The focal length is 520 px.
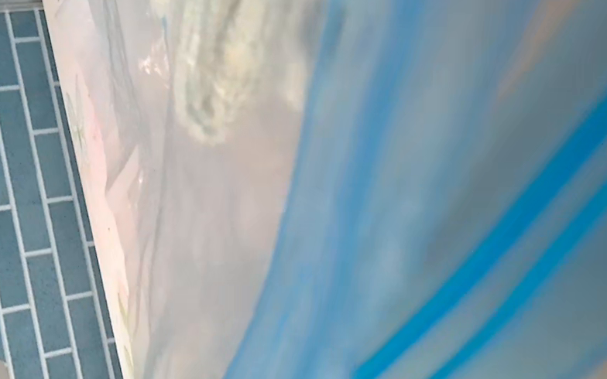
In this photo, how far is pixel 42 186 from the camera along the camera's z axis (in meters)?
0.651

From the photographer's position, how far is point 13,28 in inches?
27.51

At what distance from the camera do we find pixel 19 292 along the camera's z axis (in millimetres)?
593

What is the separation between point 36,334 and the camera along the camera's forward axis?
0.587 metres

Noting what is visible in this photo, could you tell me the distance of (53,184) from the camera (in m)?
0.659
